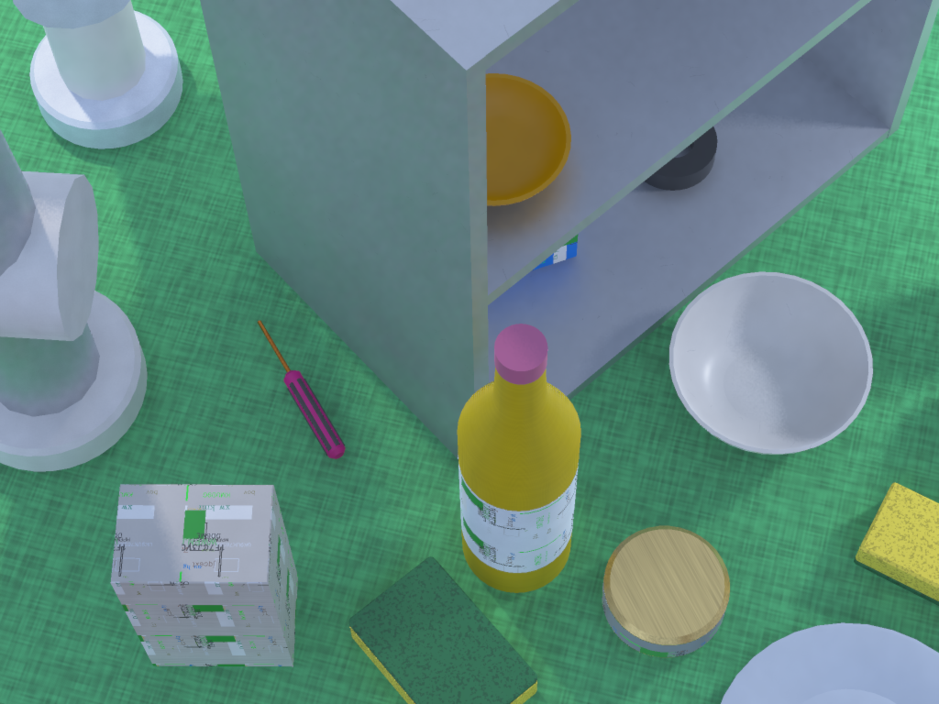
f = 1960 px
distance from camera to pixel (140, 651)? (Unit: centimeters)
134cm
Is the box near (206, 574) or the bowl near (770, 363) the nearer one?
the box
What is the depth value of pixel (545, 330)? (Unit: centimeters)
143cm
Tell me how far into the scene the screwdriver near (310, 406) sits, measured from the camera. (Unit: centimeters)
140cm
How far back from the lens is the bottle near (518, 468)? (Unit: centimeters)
118cm
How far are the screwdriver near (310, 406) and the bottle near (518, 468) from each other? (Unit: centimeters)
27cm
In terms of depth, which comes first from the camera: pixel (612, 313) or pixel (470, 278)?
pixel (470, 278)
